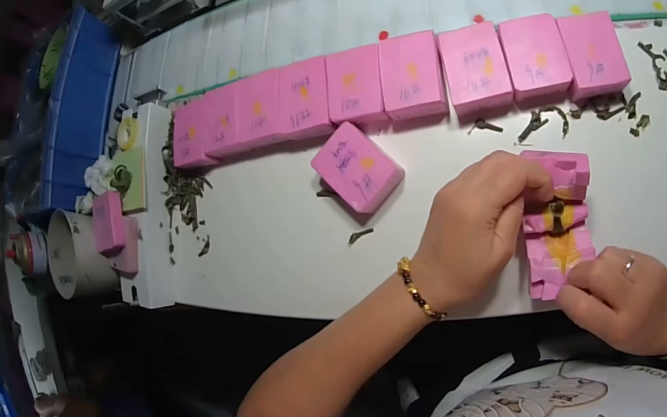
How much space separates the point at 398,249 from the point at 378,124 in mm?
118

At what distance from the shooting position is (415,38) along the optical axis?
12.10 inches

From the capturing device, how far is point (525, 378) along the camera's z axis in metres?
0.303

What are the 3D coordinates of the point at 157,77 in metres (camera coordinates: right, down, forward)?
(-0.274, -0.176, 0.498)

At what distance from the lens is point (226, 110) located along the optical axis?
396 millimetres

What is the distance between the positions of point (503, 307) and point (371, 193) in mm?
154

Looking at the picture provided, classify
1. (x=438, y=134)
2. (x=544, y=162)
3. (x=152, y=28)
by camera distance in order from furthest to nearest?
(x=152, y=28), (x=438, y=134), (x=544, y=162)

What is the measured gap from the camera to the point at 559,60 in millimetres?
252

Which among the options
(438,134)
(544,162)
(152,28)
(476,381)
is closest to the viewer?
(544,162)

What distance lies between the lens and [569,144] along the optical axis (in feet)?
0.905

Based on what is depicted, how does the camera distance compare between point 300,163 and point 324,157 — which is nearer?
point 324,157

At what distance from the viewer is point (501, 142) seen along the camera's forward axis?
30.5 centimetres

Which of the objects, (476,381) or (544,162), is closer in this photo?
(544,162)

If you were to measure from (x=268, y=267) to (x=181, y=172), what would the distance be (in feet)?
0.555

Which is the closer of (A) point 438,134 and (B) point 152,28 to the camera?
(A) point 438,134

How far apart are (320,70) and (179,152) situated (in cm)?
20.0

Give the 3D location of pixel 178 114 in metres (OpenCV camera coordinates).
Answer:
(-0.198, -0.106, 0.435)

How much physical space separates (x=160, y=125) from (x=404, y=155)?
32.8 cm

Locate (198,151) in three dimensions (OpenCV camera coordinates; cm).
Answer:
(-15.7, -5.9, 41.3)

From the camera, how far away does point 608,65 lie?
0.233 metres

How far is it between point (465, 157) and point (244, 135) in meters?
0.223

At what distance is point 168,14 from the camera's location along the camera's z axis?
20.25 inches

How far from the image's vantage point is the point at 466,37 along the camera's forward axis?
28.9 cm
